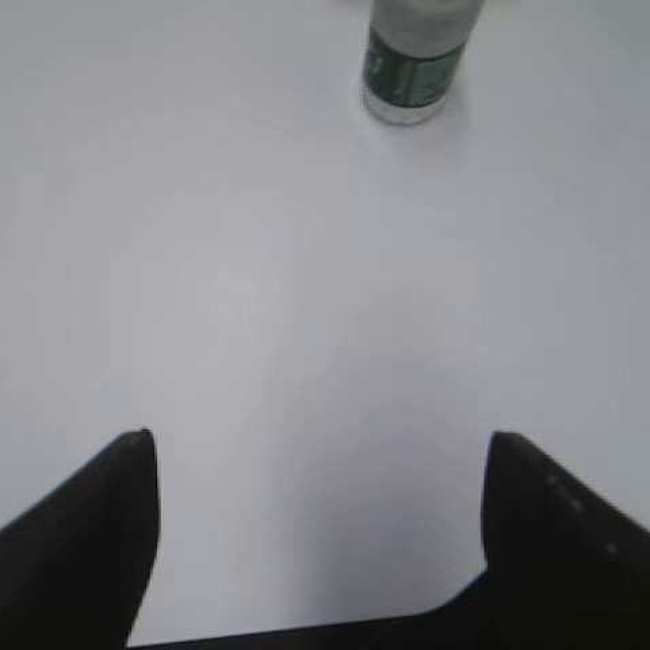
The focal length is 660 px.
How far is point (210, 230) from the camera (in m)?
0.425
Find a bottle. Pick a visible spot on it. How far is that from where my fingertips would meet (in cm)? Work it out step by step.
Where the fingertips would meet: at (317, 476), depth ≈ 12.0 cm
Bottle: at (417, 41), depth ≈ 36.1 cm
Forward = object depth − fingertip depth = 36.1 − 12.0 = 24.1 cm
Right of the fingertips ≈ 5.8 cm
Down from the fingertips ≈ -17.2 cm
Total distance = √(forward² + right² + down²) = √(24.1² + 5.8² + (-17.2)²) = 30.2 cm
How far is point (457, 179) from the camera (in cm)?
43.3
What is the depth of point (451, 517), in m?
0.380
